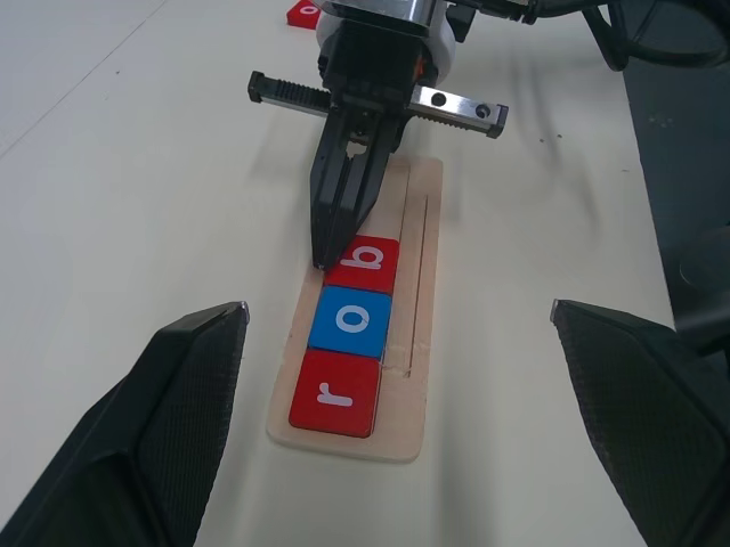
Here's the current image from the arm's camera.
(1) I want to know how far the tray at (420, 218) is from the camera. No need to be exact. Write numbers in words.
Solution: twenty-four centimetres
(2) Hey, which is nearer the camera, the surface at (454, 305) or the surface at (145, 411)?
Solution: the surface at (145, 411)
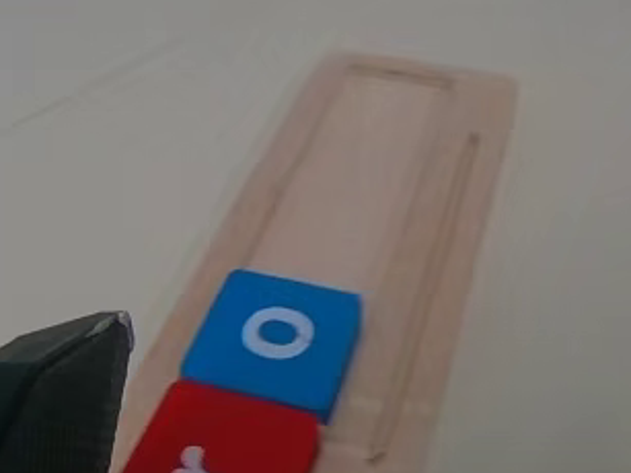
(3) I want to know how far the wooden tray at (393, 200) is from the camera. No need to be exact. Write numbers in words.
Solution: twenty centimetres
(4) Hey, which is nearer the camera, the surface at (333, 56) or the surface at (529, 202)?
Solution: the surface at (529, 202)
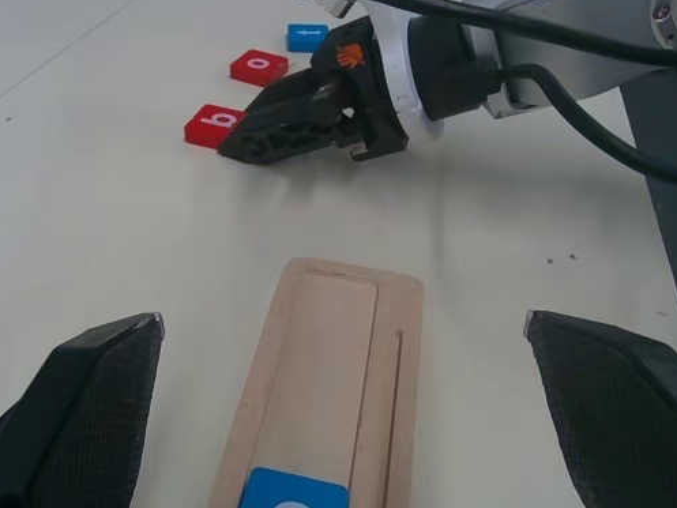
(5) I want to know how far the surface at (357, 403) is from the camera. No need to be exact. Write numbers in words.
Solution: twenty centimetres
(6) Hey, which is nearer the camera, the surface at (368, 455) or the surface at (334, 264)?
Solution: the surface at (368, 455)
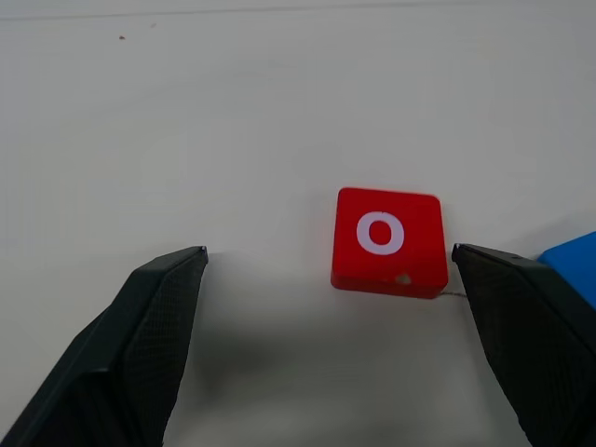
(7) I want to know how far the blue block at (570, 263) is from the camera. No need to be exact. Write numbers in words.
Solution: ten centimetres
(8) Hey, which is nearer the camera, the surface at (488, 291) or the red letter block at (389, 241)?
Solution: the surface at (488, 291)
